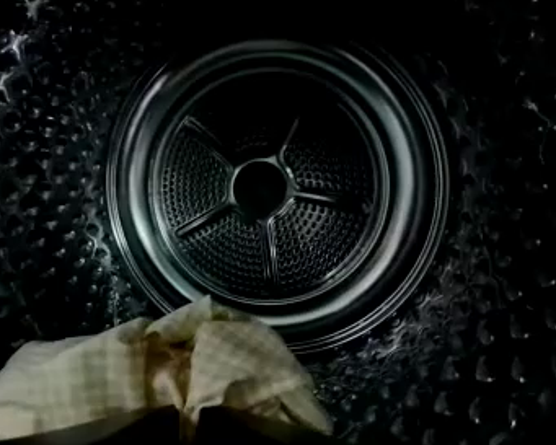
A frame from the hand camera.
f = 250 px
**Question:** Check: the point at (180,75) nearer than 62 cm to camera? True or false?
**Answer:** true

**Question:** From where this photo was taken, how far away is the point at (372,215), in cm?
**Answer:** approximately 41.4 cm

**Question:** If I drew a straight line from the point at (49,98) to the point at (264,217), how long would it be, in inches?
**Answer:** approximately 14.1 in

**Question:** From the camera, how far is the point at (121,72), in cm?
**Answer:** approximately 31.0 cm

